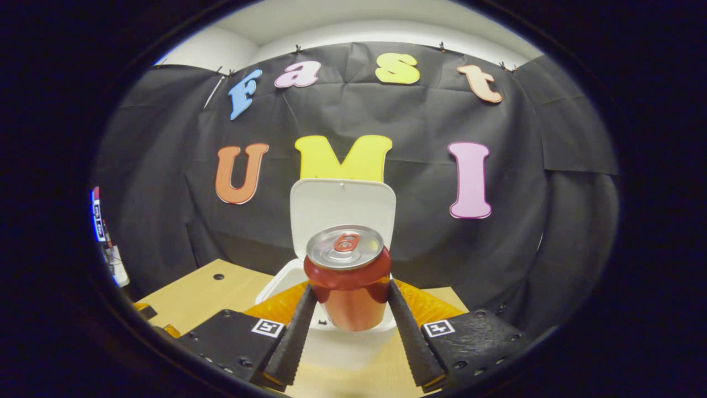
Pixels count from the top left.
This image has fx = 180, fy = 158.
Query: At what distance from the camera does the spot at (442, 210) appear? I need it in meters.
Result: Around 0.553 m.
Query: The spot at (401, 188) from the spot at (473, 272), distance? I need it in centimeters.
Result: Around 50.0 cm.
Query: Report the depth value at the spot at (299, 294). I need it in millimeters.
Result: Around 112 mm.
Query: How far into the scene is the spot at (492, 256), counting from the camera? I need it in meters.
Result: Around 0.529 m.
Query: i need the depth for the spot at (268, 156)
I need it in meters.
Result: Around 0.631 m.
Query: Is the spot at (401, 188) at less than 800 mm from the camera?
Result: Yes.
